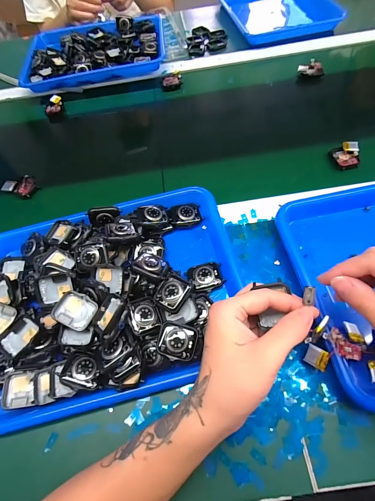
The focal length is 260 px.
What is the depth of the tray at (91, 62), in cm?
61.6
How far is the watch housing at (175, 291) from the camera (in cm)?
30.9
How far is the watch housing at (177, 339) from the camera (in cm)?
28.4
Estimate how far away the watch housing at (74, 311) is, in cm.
30.1
